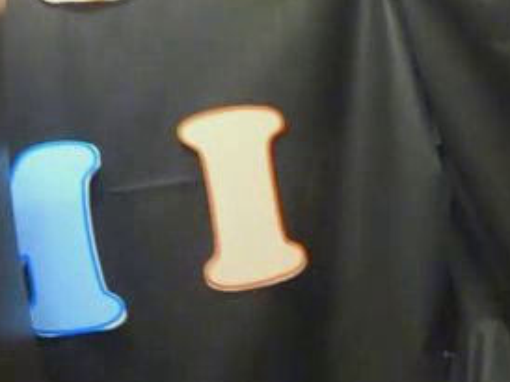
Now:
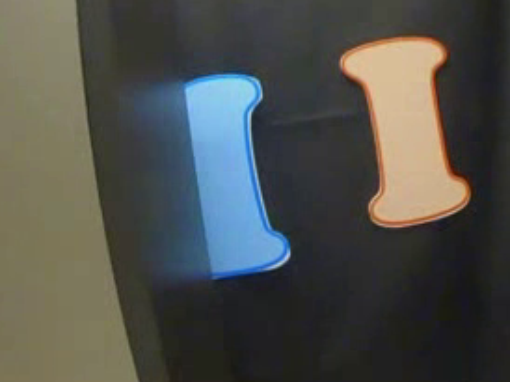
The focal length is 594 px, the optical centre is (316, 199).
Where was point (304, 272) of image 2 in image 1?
[146, 333]
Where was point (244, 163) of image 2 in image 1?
[82, 228]
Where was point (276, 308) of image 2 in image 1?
[115, 367]
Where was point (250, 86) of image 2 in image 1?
[89, 153]
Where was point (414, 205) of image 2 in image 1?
[249, 269]
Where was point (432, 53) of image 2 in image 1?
[270, 120]
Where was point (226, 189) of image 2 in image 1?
[63, 253]
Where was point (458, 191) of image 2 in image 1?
[294, 255]
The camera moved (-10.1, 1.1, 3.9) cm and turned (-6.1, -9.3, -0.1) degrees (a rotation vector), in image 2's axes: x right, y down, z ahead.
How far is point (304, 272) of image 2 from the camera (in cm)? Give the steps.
Same point in image 1: (146, 333)
Lens distortion: too large to triangulate
Depth by eye ~ 85.6 cm
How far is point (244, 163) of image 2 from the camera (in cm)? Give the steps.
Same point in image 1: (82, 228)
Lens distortion: too large to triangulate
Depth by eye ~ 78.3 cm
